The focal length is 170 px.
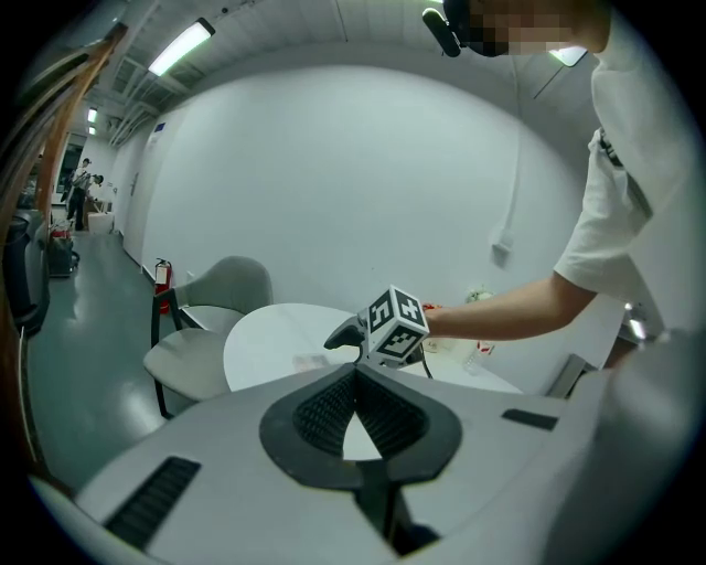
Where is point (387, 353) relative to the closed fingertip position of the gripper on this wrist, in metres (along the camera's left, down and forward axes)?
(-0.042, 0.048, 0.111)

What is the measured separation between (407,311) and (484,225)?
2.473 feet

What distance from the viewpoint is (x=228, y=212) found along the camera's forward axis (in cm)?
84.8

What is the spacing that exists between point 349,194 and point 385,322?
2.255 feet

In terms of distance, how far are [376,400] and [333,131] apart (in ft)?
3.439

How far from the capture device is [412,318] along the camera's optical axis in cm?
21.2

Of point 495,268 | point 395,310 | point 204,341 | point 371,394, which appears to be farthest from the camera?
point 495,268

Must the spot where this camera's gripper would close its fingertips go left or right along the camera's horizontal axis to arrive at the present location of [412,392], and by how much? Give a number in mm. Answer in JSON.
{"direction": "right", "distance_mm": 19}

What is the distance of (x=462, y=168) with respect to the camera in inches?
24.26

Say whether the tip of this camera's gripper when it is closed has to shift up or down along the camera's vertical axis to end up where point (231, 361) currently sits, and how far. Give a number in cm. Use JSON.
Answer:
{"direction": "down", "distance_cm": 10.0}

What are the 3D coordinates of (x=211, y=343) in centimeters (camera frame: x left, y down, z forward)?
(63.6, 28.1, 59.3)

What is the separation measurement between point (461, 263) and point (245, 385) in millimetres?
859

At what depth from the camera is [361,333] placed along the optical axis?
0.297 m

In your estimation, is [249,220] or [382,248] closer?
[382,248]

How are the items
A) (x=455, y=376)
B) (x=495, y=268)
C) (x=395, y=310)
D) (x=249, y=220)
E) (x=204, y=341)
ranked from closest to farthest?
(x=395, y=310) → (x=455, y=376) → (x=204, y=341) → (x=495, y=268) → (x=249, y=220)

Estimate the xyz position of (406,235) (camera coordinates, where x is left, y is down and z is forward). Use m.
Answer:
(-0.242, -0.205, 0.705)

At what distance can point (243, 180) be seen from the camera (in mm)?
806

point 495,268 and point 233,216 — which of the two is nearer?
point 495,268

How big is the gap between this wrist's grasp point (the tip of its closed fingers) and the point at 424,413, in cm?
6.4

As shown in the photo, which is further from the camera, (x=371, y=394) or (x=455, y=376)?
(x=455, y=376)

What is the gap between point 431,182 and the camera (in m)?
0.654

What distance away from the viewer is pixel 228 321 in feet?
2.880

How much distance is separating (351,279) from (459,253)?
0.515 m

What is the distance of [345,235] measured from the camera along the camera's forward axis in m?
0.748

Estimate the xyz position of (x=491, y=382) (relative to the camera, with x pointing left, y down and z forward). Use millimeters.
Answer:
(-612, 444, 535)

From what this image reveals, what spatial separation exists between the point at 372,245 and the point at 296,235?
0.377 metres

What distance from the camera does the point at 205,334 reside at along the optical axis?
2.029 ft
